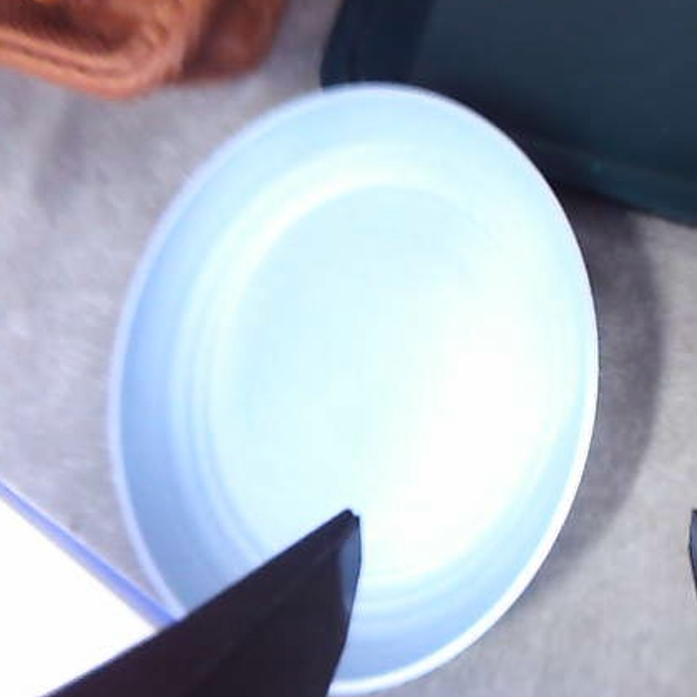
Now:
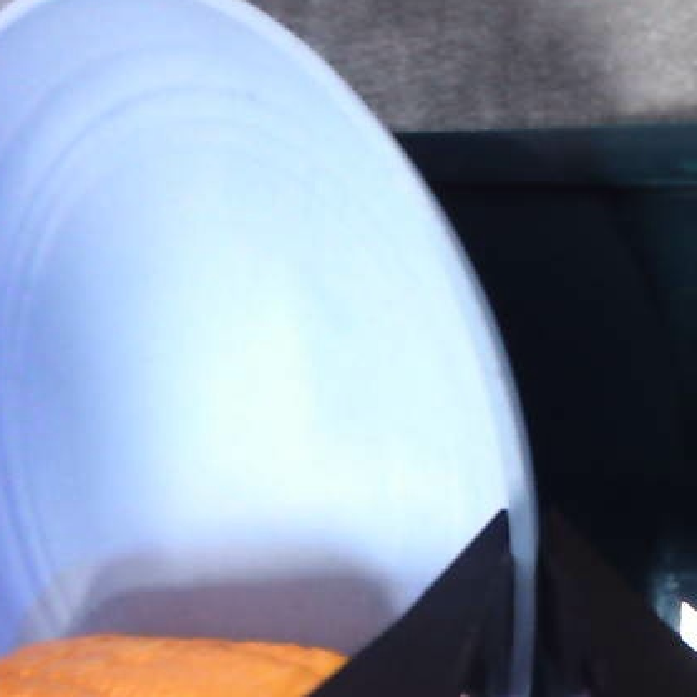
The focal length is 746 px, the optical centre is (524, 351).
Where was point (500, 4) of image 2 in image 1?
out of view
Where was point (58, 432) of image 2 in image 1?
out of view
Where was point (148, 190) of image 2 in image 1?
out of view
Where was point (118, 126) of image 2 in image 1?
out of view
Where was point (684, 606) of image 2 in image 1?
out of view
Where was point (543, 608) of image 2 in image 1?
on the gripper
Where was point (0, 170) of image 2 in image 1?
out of view
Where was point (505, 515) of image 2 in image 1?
on the gripper
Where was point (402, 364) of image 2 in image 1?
out of view
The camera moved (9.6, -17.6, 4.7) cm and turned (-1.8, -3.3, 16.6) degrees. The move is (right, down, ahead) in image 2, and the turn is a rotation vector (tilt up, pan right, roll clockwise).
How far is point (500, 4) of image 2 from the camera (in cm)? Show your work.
Match in image 1: out of view, so can't triangulate
Depth ≈ 14.7 cm
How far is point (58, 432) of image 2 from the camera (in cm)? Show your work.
Match in image 1: out of view, so can't triangulate
Depth ≈ 19.5 cm
